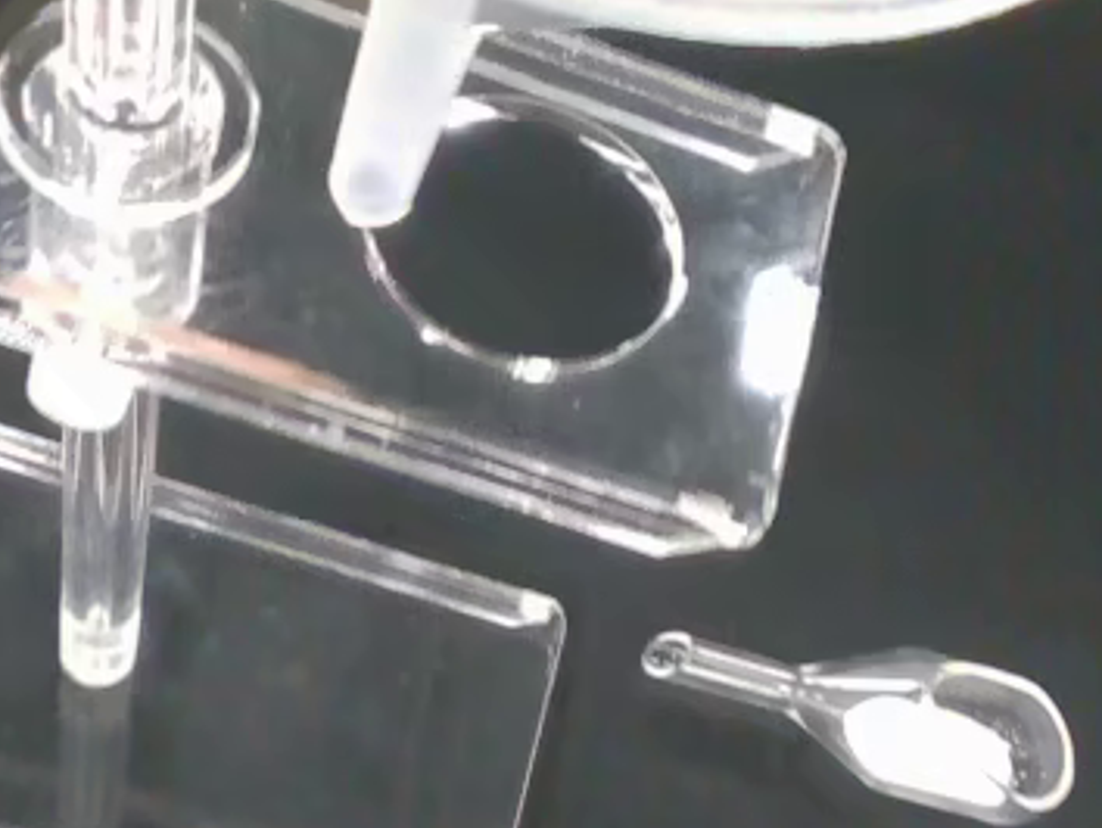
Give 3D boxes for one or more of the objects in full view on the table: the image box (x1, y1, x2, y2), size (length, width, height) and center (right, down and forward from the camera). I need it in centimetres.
1. clear glass scoop: [641, 632, 1074, 825]; [10.4, 3.1, 1.7]; [7.5, 7.2, 44.8] cm

